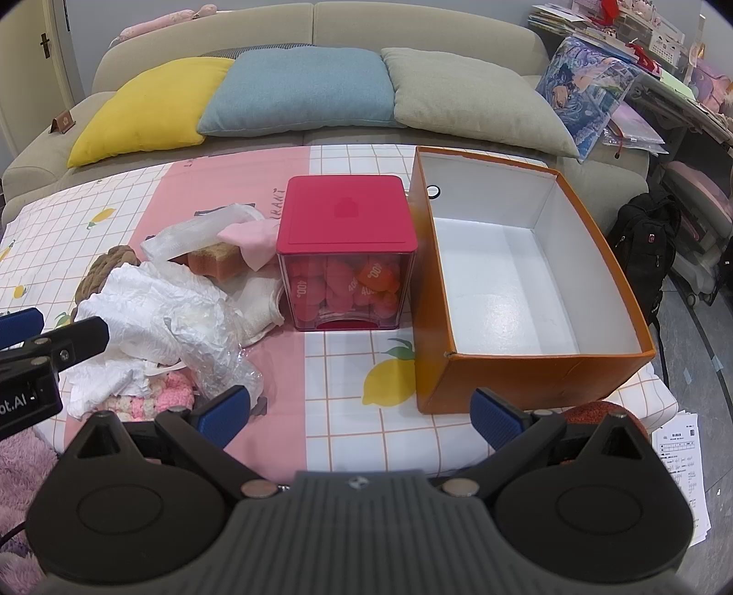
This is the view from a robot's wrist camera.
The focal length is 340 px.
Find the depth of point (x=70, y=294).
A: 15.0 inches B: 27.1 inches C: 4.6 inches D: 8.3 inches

A

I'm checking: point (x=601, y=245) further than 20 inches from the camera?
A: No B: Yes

A

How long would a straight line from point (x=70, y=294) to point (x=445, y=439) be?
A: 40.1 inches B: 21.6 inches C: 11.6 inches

B

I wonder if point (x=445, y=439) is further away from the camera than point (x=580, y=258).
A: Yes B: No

B

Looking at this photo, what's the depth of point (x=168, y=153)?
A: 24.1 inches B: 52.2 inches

A

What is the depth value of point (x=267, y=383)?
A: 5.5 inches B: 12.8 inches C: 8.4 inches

B

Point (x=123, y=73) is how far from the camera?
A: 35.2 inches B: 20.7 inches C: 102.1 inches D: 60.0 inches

A

